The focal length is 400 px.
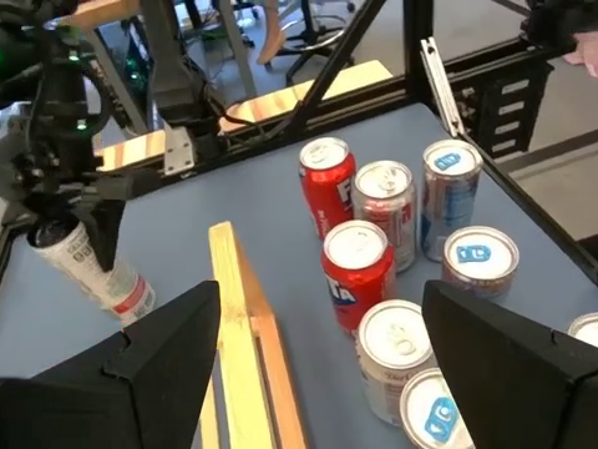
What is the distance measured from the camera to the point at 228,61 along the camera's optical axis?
113.46 inches

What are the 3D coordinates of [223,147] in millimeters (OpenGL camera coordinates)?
(-130, 132, -689)

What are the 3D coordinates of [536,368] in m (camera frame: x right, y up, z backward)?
(0.038, -0.023, -0.066)

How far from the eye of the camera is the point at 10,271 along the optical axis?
0.61 meters

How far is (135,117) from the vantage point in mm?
2002

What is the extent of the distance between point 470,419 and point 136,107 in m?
2.18

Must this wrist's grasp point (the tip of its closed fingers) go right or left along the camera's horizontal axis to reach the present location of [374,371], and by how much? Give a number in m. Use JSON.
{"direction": "right", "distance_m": 0.048}

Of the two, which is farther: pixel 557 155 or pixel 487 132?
pixel 557 155

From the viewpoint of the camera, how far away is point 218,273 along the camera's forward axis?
0.30 metres

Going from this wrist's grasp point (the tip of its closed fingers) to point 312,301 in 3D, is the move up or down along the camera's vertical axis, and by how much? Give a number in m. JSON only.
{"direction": "down", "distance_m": 0.070}

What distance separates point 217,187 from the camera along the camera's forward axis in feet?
2.16

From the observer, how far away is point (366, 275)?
34.9 cm

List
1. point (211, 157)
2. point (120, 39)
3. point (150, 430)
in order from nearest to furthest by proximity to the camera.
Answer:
point (150, 430), point (211, 157), point (120, 39)

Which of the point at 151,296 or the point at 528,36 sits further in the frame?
the point at 528,36

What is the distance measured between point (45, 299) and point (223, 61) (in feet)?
8.79

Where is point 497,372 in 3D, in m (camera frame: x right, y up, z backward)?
(0.037, -0.028, -0.076)

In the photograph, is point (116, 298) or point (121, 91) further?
point (121, 91)

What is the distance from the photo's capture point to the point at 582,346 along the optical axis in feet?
0.23

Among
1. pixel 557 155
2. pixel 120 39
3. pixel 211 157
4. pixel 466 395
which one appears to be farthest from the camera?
pixel 120 39

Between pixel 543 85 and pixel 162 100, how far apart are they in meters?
0.67

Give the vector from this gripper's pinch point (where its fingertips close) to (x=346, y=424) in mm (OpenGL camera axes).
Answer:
(38, -164, -259)

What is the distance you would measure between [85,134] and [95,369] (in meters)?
0.36

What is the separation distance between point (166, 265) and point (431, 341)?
1.668 feet

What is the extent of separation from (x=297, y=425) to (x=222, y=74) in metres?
2.77

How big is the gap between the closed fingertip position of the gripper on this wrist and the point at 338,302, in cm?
28.4

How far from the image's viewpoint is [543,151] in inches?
72.14

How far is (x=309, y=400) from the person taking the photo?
0.39 metres
